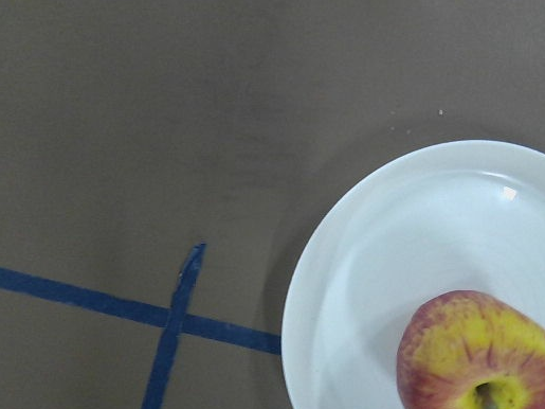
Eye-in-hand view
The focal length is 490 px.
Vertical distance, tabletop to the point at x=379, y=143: 0 mm
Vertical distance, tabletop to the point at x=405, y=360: 37 mm
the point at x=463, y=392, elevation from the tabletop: 57 mm
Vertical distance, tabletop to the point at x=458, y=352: 56 mm
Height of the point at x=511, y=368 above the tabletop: 60 mm
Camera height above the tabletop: 247 mm
